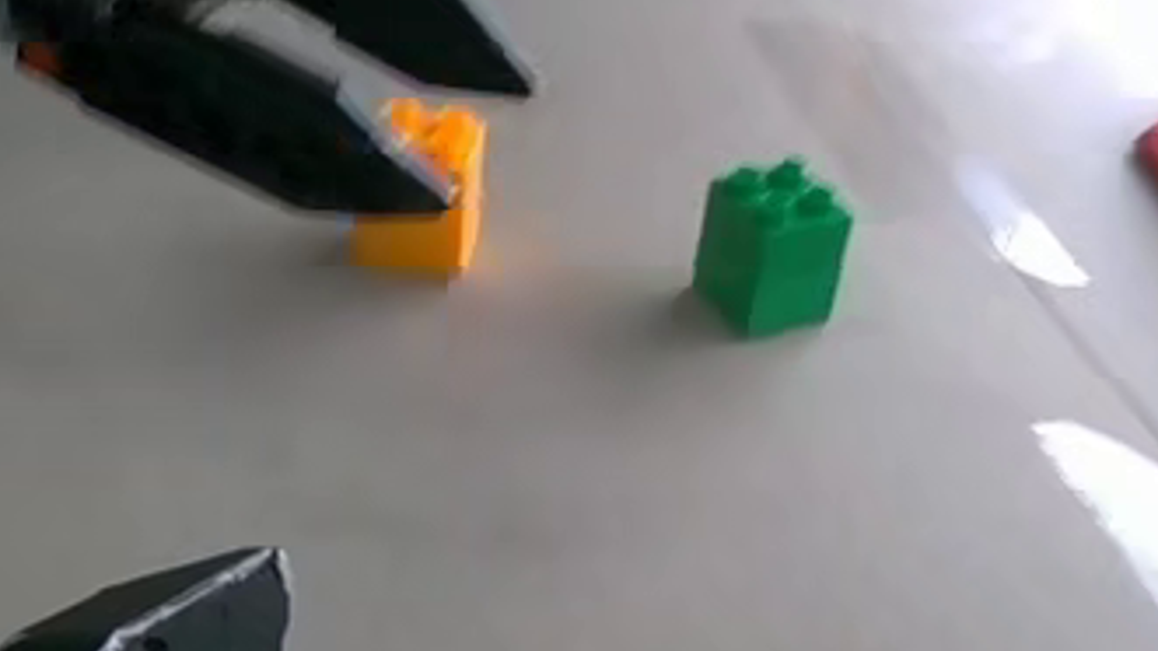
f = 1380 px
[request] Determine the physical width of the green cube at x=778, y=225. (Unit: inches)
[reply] 1.6 inches
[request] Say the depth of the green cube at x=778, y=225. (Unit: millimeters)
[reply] 383 millimeters
